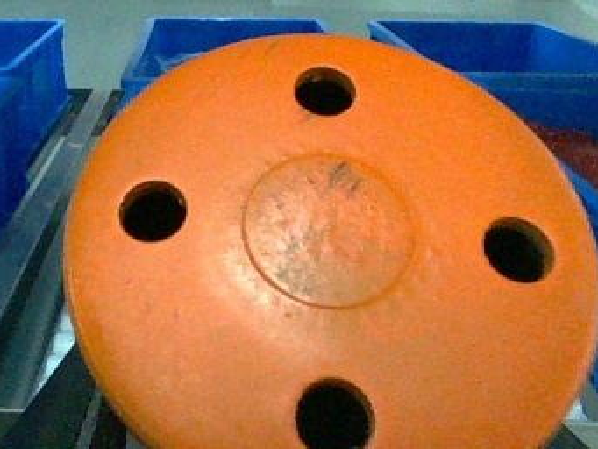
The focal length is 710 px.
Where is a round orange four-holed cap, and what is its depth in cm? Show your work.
Position in the image: (334, 272)
Endpoints: (89, 160), (570, 401)
Size in the image = sqrt((570 - 89)^2 + (401 - 160)^2) = 538 px
True size ≈ 5.2 cm
Distance from the camera = focal length * true size / size in the image = 710 * 5.2 / 538 = 6.9 cm
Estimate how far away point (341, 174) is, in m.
0.066
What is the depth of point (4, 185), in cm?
90.9
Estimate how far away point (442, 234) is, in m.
0.065
